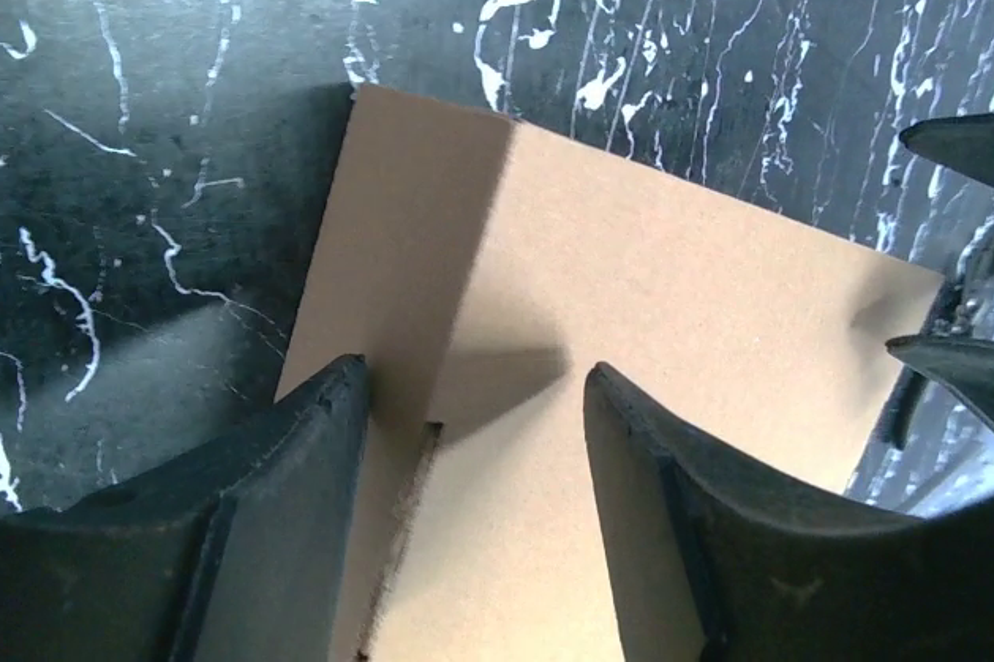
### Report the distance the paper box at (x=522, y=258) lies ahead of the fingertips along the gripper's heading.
0.009 m

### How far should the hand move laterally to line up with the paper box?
0.010 m right

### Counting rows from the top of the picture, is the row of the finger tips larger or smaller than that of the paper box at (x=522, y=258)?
larger

